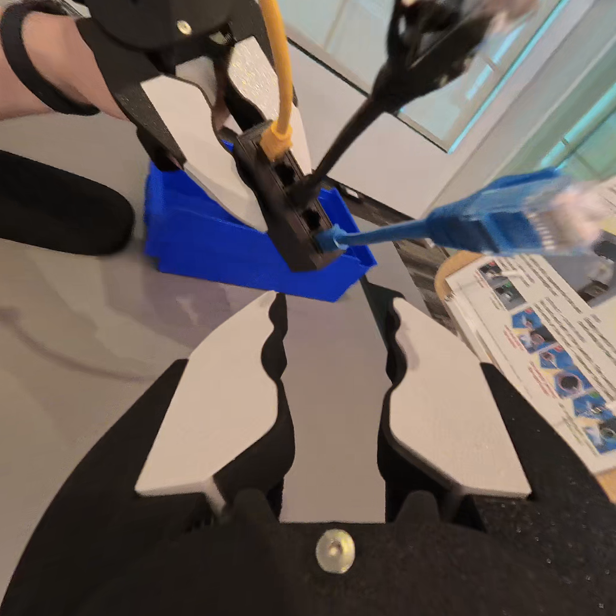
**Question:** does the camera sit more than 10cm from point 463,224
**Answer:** No

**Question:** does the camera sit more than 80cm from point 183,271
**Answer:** No

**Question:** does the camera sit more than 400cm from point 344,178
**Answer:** No

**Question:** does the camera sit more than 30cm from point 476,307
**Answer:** Yes

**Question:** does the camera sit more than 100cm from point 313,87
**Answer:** Yes

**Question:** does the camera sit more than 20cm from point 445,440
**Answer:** No

